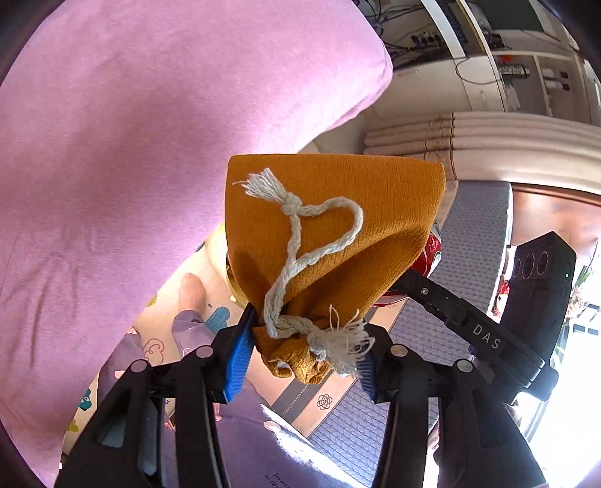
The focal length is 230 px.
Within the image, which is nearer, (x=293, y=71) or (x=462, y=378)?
(x=462, y=378)

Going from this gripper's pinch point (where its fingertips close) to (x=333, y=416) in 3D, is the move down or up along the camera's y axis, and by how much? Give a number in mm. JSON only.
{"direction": "down", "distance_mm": 322}

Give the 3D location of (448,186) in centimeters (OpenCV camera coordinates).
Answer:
(50.4, -21.9, 65.3)

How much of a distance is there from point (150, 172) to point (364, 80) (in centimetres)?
32.3

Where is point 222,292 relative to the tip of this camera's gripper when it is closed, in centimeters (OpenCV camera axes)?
(-26.4, 10.4, 60.4)

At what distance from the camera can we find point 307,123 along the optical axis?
0.235m

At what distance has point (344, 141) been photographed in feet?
3.144

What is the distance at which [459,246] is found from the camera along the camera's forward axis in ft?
1.641

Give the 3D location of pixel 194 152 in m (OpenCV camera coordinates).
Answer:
(-0.088, -0.081, 0.163)

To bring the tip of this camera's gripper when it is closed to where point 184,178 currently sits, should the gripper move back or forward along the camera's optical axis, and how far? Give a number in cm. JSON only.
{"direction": "forward", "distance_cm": 3.5}

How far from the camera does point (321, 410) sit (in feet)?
1.393

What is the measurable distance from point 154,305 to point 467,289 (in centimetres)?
85.4

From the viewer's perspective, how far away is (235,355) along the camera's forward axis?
7.7 cm

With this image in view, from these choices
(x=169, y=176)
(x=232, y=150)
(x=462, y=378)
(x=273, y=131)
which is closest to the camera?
(x=462, y=378)

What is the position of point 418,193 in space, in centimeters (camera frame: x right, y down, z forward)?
(5.2, -2.5, 9.1)

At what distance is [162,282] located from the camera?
18.3cm

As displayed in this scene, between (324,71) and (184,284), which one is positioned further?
(184,284)

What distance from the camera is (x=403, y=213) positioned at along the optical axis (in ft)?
0.287

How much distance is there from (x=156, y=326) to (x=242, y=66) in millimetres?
730

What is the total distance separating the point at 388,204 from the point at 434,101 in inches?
38.47

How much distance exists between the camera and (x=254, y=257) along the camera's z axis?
98mm

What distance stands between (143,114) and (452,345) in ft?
1.901

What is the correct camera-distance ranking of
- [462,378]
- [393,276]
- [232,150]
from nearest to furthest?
[462,378] < [393,276] < [232,150]

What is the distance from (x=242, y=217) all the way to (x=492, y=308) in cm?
53.3

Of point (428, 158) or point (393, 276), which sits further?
point (428, 158)

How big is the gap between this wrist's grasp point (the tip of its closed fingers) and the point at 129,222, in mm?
147

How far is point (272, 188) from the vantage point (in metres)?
0.096
